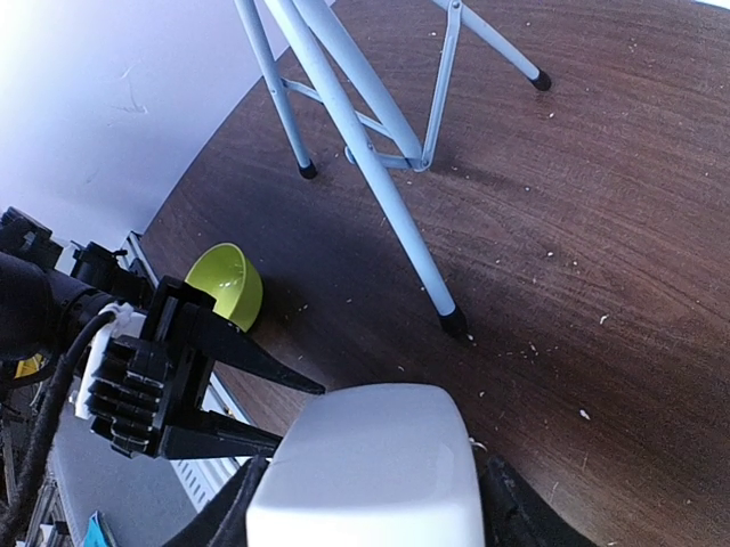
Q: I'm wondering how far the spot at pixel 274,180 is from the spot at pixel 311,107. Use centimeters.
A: approximately 13.4 centimeters
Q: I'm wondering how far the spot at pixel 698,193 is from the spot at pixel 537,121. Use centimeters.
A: approximately 16.8 centimeters
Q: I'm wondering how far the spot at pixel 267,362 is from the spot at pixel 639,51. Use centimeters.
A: approximately 46.4 centimeters
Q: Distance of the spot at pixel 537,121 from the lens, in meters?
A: approximately 0.335 meters
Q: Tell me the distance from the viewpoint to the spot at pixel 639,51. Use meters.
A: approximately 0.304 meters
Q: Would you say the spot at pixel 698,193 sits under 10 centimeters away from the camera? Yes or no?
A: no
